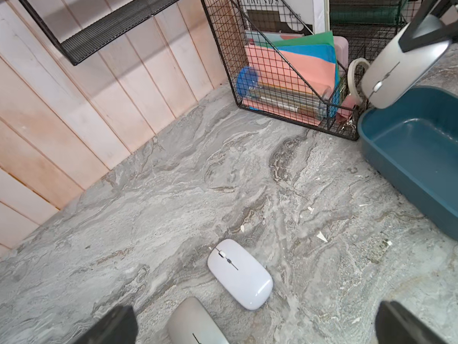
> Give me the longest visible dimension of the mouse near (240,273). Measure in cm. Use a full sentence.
Taking its longest dimension, the mouse near (240,273) measures about 10.8 cm.
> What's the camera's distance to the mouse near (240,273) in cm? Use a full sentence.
The picture puts the mouse near (240,273) at a depth of 36.7 cm.
